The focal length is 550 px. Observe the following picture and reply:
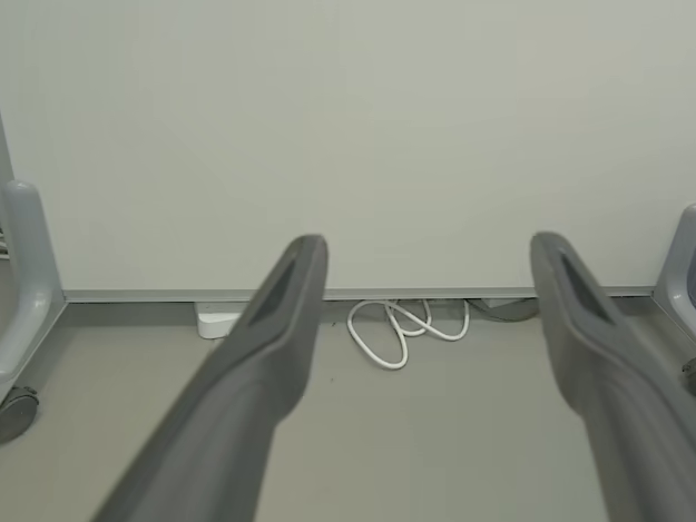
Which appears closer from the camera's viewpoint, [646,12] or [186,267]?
[646,12]

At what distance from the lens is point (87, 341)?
0.864 metres

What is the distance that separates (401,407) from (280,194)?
0.334 meters

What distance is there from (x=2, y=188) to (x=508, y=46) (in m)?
0.653

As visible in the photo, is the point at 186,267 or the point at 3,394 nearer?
the point at 3,394

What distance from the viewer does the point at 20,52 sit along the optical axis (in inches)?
25.53

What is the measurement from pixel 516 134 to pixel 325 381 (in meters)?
0.436

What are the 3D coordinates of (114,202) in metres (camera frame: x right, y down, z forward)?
(-0.297, -0.079, 0.757)

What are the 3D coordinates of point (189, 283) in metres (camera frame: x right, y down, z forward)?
(-0.220, 0.030, 0.832)

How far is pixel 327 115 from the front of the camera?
689 millimetres

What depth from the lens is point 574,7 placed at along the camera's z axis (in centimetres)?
61.0

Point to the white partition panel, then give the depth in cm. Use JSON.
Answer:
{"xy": [401, 49], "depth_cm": 64.2}

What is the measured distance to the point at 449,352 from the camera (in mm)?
849

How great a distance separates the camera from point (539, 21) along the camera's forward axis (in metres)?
0.621

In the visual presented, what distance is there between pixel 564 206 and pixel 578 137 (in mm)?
112

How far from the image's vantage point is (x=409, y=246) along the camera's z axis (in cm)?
80.5

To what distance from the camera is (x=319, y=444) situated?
71.5cm

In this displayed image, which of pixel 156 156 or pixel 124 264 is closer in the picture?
pixel 156 156
